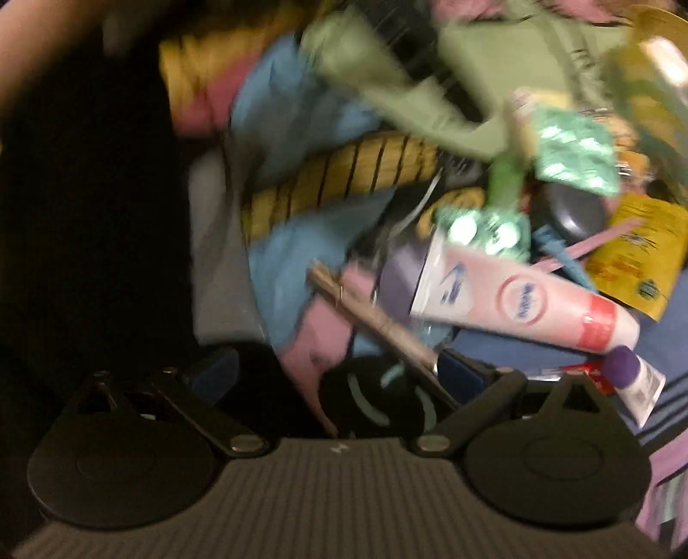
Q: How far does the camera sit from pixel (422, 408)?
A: 7.1 inches
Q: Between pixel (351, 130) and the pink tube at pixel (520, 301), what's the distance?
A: 7.4 inches
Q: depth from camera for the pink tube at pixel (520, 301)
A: 6.5 inches
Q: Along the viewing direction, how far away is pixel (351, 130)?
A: 9.8 inches
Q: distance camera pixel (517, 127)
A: 7.7 inches
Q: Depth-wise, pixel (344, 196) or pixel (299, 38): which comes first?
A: pixel (344, 196)
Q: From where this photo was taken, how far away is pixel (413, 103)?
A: 9.5 inches
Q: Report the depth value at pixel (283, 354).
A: 8.7 inches
